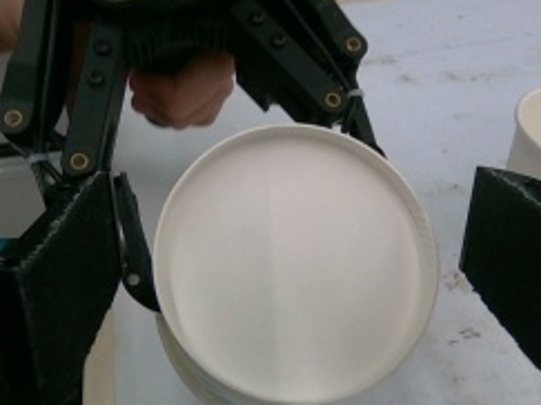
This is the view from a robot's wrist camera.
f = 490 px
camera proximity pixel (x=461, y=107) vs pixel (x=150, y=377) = pixel (x=150, y=377)
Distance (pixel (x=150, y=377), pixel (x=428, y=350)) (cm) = 12.5
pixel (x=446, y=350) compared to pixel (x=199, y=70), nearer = pixel (x=199, y=70)
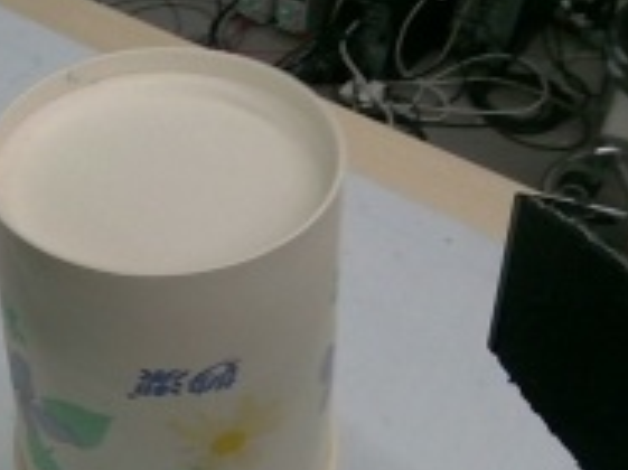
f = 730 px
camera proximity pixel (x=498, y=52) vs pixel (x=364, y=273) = pixel (x=364, y=273)
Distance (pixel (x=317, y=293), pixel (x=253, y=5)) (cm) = 177.8
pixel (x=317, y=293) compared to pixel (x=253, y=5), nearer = pixel (x=317, y=293)
